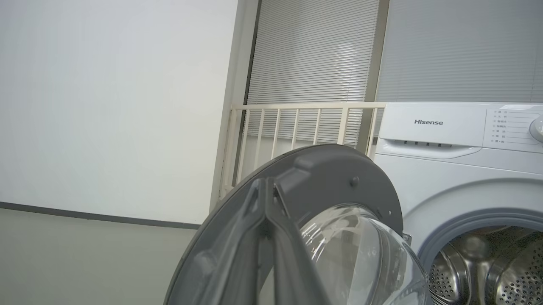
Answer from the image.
Q: Camera distance of the white washing machine seen at (428, 169)?
A: about 42.3 cm
Q: Under 71 cm from the camera, pixel (476, 255)?
A: yes
Q: Need depth of pixel (160, 169) from the camera.
A: about 125.6 cm
